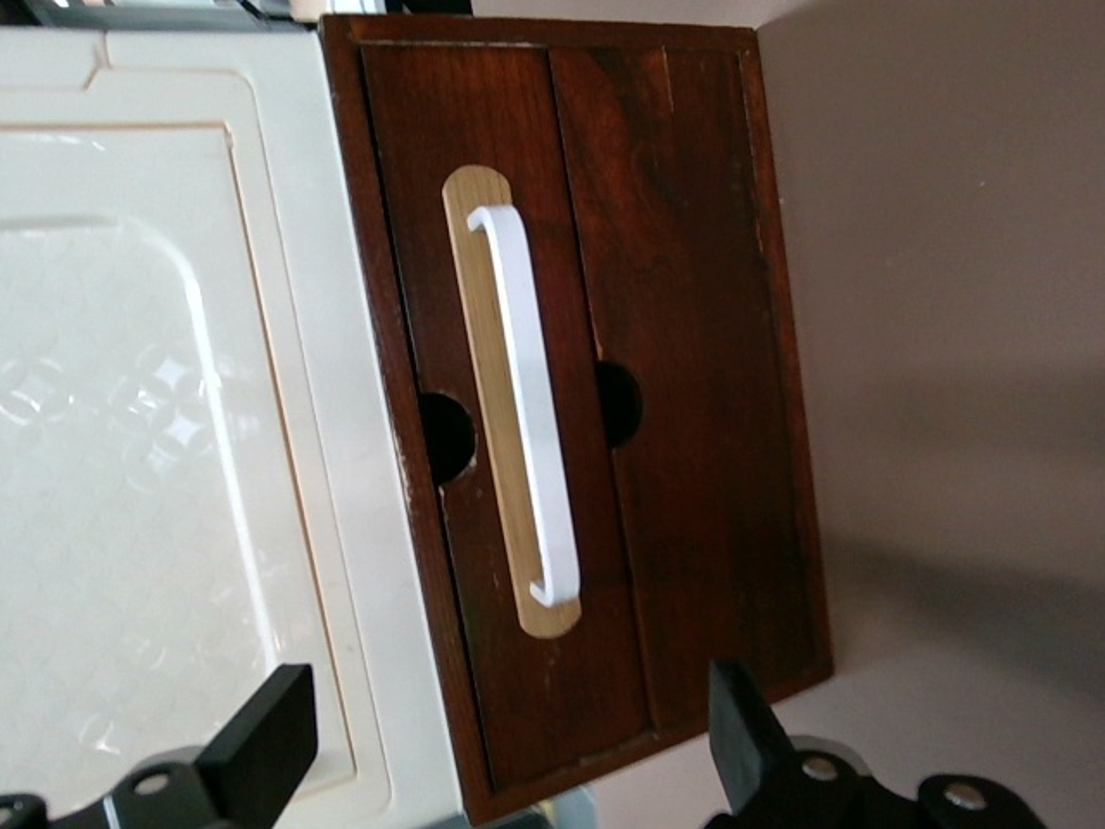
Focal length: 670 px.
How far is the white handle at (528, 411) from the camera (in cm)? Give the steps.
True size ≈ 15.8 cm
Endpoints: (493, 206), (561, 603)
Apparent size = sqrt((561 - 493)^2 + (603 - 206)^2) = 403 px
Depth = focal length * true size / apparent size = 670 * 15.8 / 403 = 26.3 cm
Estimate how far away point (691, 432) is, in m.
0.321
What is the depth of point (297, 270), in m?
0.259
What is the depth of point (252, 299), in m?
0.253
